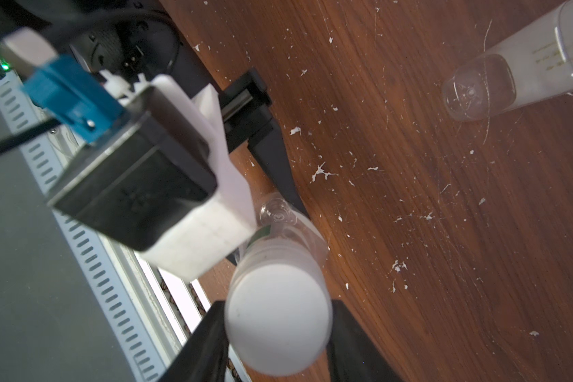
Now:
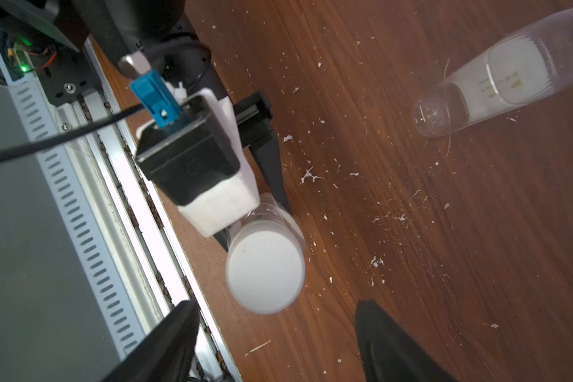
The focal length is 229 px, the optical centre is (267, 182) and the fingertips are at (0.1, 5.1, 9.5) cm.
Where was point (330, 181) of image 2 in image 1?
[345, 178]
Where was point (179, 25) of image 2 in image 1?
[138, 3]
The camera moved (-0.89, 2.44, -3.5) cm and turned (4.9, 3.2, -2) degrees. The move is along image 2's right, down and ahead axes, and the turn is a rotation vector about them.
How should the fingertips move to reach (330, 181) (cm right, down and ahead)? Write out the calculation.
Same point in image 1: (345, 178)
Lens distortion: small
Corrected for the turn = (345, 178) rotated by (-4.9, -3.2, 2) degrees = (331, 200)
Shift in y = 200 - 181 = 19 px
Pixels from centre = 200 - 182 = 18 px
Depth = (focal length * move down - pixels from centre * move ahead) / shift = (229 * 2.44 - 18 * (-3.5)) / 19 = (558.76 - (-63)) / 19 = 621.76 / 19 = 32.7 cm
Right of the camera = (x - centre x) * depth / focal length = (330 - 267) * 32.7 / 229 = 9.0 cm
Down from the camera = (y - centre y) * depth / focal length = (181 - 182) * 32.7 / 229 = -0.1 cm
Offset = (right, down, depth) - fingertips = (9.0, -0.1, 32.7) - (0.1, 5.1, 9.5) = (8.9, -5.2, 23.2) cm
Is that point where the fingertips would close? no
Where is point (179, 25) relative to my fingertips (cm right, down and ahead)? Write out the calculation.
Same point in image 1: (138, 3)
Lens distortion: small
Corrected for the turn = (138, 3) rotated by (-4.9, -3.2, 2) degrees = (135, 23)
Shift in x = 135 - 179 = -44 px
Pixels from centre = 135 - 267 = -132 px
Depth = (focal length * move right - pixels from centre * move ahead) / shift = (229 * (-0.89) - (-132) * (-3.5)) / (-44) = (-203.81 - 462) / (-44) = -665.81 / (-44) = 15.1 cm
Right of the camera ~ -5.8 cm
Down from the camera ~ -9.7 cm
Offset = (right, down, depth) - fingertips = (-5.8, -9.7, 15.1) - (0.1, 5.1, 9.5) = (-5.9, -14.8, 5.6) cm
Is that point where the fingertips would close? no
